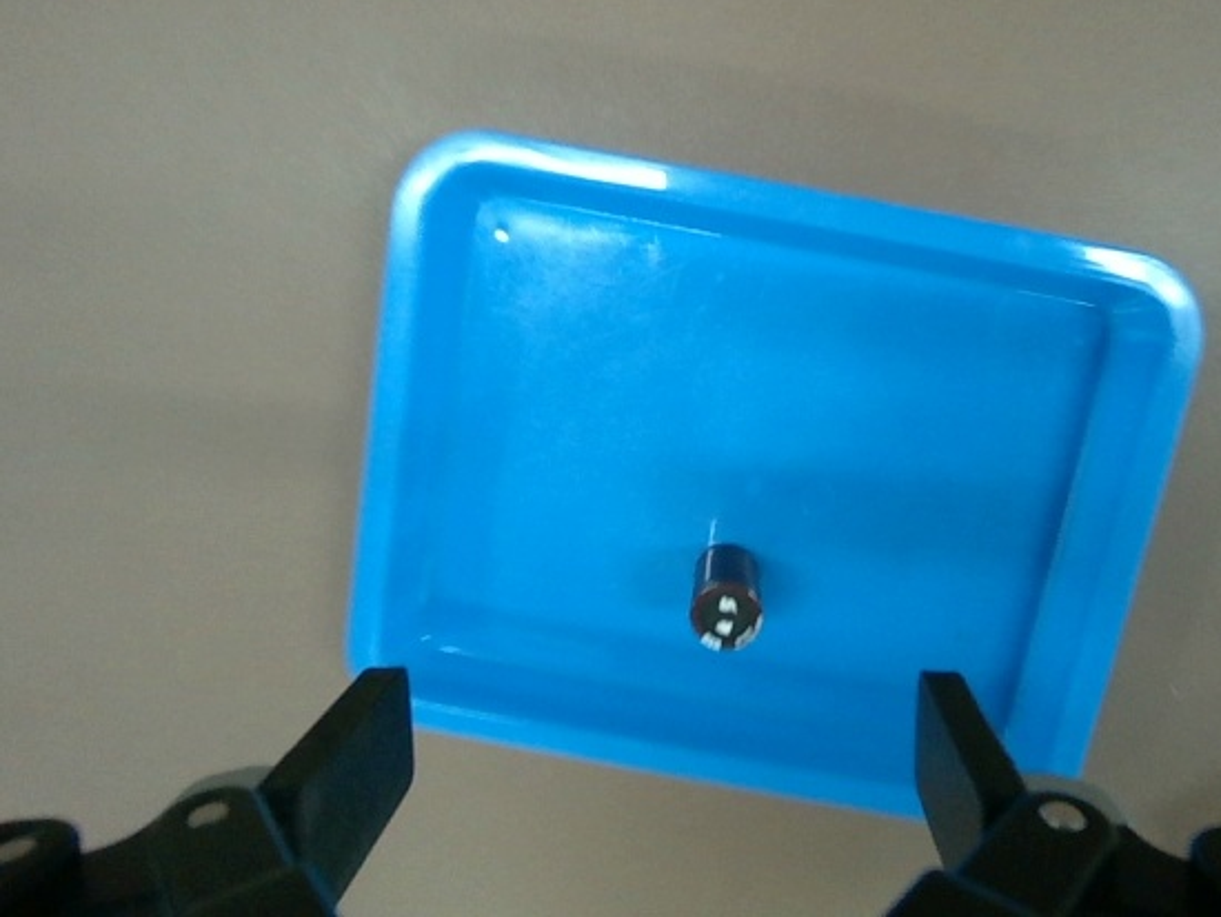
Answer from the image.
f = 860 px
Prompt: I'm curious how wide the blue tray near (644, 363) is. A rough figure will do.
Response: 33 cm

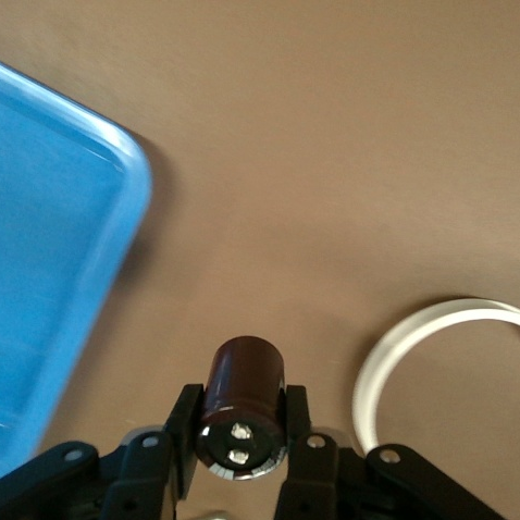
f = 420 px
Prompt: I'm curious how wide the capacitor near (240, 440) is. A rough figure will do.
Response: 3 cm

